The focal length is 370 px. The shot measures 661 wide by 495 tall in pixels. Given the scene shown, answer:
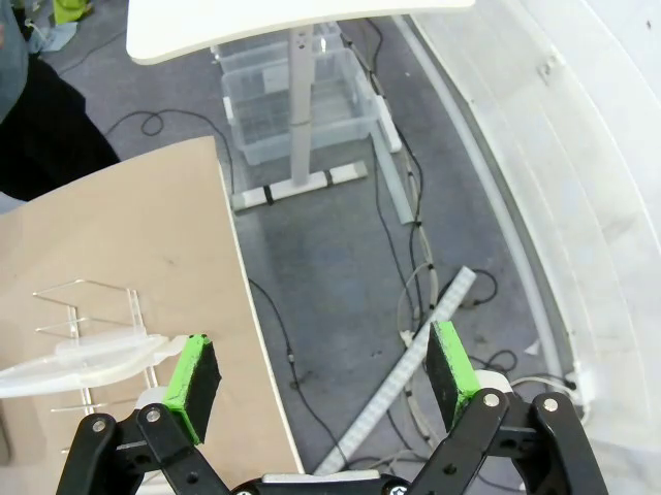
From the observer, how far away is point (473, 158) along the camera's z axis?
1.541 m

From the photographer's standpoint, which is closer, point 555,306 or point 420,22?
point 555,306

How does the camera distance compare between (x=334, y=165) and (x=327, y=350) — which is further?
(x=334, y=165)

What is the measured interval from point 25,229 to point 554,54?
1.366m

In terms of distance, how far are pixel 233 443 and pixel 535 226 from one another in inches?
52.17

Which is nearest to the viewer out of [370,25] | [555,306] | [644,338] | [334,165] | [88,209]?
[88,209]

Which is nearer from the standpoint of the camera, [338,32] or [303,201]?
[303,201]

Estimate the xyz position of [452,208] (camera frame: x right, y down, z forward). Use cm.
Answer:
(48.7, -18.8, 149.2)

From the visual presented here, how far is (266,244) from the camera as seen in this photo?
1446 millimetres

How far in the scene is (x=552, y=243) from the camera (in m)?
1.217

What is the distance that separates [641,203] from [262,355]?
1.048 m

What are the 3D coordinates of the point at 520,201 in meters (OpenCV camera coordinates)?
(0.730, -0.209, 1.350)

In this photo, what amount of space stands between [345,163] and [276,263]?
1.706ft

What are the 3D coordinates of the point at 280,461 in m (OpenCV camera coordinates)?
(-0.054, 0.207, 0.334)

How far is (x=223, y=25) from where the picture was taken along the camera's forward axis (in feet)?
1.832

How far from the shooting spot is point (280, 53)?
63.49 inches

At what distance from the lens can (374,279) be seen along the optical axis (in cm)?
143.6

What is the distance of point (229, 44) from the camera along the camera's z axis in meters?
1.603

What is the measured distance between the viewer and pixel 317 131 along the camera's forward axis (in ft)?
4.868

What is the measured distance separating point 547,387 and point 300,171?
132.2 cm

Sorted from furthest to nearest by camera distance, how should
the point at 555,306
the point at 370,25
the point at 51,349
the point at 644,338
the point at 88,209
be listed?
1. the point at 370,25
2. the point at 555,306
3. the point at 644,338
4. the point at 88,209
5. the point at 51,349

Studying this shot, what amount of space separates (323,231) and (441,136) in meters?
0.693

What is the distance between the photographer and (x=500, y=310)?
1.381 meters
